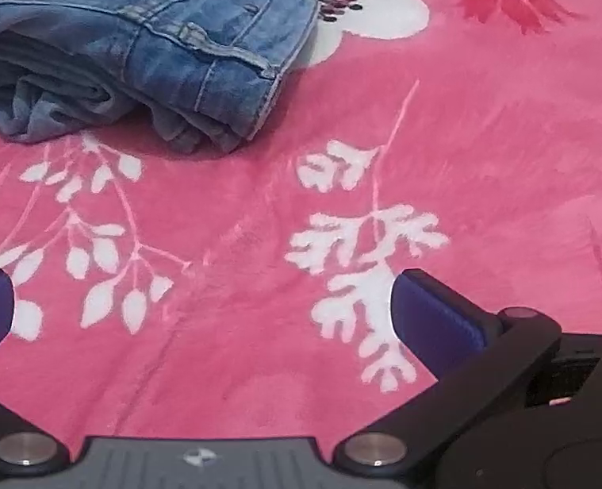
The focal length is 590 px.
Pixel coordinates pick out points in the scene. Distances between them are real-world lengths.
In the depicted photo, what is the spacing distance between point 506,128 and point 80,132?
0.844ft

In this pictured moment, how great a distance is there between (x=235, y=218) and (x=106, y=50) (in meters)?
0.11

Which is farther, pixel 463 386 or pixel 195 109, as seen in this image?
pixel 195 109

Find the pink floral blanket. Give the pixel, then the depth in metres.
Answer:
[466, 122], 0.352 metres

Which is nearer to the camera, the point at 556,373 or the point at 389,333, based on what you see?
the point at 556,373

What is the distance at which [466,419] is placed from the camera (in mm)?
71

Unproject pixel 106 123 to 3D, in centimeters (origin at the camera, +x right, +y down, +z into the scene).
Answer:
(-11.0, -6.8, 31.8)

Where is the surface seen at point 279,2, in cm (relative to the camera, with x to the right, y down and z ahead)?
(-1.1, -15.8, 36.7)

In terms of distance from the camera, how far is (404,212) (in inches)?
11.30

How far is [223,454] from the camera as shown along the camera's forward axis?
6.4 cm

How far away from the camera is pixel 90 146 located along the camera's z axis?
31.0 cm

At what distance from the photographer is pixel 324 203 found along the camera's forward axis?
0.29 meters

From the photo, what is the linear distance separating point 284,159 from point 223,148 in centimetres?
3.3

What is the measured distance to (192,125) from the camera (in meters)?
0.30

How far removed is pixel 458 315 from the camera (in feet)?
0.35

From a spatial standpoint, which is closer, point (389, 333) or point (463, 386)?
point (463, 386)

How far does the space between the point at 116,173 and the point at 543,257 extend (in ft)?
0.72

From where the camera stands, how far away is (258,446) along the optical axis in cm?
6.6
